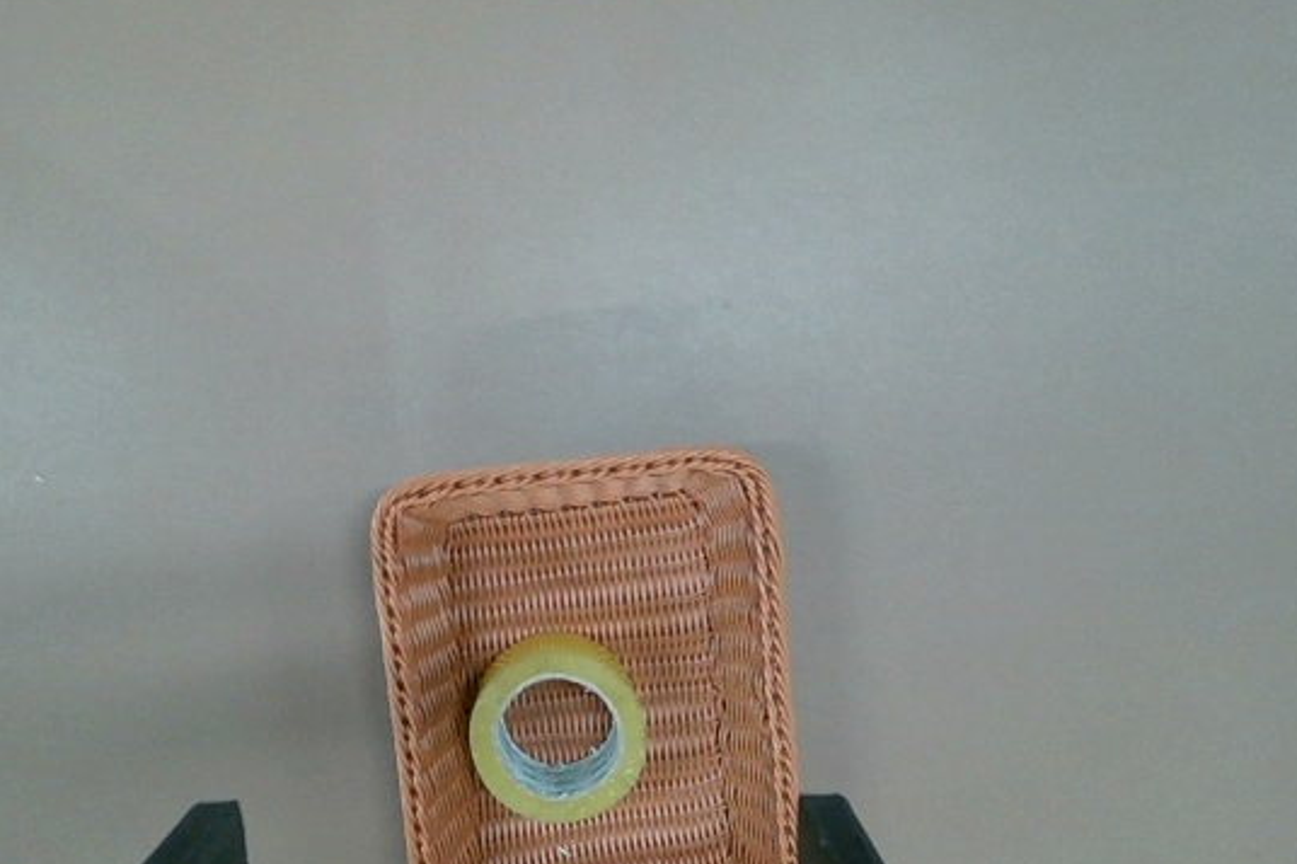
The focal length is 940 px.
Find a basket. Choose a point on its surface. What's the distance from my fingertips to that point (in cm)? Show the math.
Where the fingertips would meet: pixel (522, 814), depth ≈ 16.4 cm
Basket: pixel (652, 555), depth ≈ 62.1 cm
Forward = object depth - fingertip depth = 62.1 - 16.4 = 45.7 cm
Right of the fingertips ≈ 5.6 cm
Down from the fingertips ≈ -0.6 cm
Distance = √(forward² + right² + down²) = √(45.7² + 5.6² + (-0.6)²) = 46.0 cm
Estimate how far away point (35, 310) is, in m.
0.612
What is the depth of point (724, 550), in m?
0.604
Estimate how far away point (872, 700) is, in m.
0.630
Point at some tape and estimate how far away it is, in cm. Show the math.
Pixel: (543, 790)
Edge pixels: (557, 632), (557, 821)
Apparent span = 821 - 632 = 189 px
Real span ≈ 11.9 cm
Depth = focal length × real span / apparent span = 940 × 11.9 / 189 = 59.2 cm
